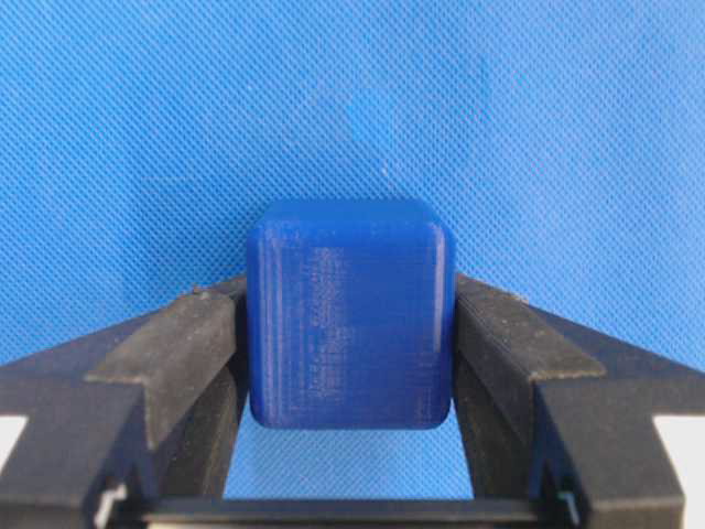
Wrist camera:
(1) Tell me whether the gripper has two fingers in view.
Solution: Yes, it does
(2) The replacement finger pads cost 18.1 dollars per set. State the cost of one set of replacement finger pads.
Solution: 18.1 dollars
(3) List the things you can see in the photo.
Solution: A blue block, blue fabric, dark gripper fingers
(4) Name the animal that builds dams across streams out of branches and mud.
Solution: The beaver
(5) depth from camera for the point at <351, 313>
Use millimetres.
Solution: Roughly 127 millimetres.
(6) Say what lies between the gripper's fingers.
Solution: A blue block
